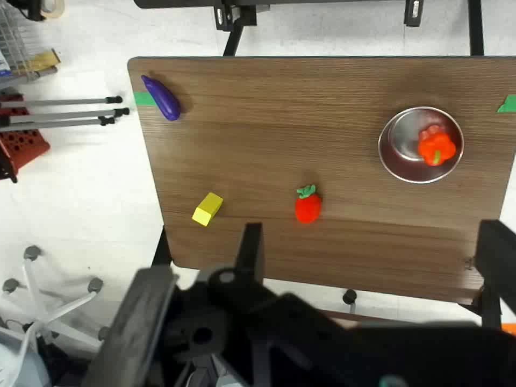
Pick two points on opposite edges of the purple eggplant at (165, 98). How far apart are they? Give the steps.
Physical size: about 7.7 cm
Edge pixels: (152, 78), (178, 119)
Apparent size = sqrt((178 - 152)^2 + (119 - 78)^2) = 49 px
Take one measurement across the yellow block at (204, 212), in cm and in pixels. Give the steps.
Physical size: about 6.5 cm
Edge pixels: (197, 222), (217, 195)
Apparent size = sqrt((217 - 197)^2 + (222 - 195)^2) = 34 px
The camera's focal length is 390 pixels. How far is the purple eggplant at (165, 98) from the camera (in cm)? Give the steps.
Distance = focal length * physical size / apparent size = 390 * 7.7 / 49 = 61.3 cm
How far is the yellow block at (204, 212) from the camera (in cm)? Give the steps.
Distance = focal length * physical size / apparent size = 390 * 6.5 / 34 = 74.6 cm
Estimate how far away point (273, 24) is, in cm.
123.6
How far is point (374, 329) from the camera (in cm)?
9.4
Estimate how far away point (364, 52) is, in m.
1.217
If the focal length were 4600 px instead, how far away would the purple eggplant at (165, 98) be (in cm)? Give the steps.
Distance = focal length * physical size / apparent size = 4600 * 7.7 / 49 = 722.9 cm
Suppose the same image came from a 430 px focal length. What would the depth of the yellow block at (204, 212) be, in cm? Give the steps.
Distance = focal length * physical size / apparent size = 430 * 6.5 / 34 = 82.2 cm
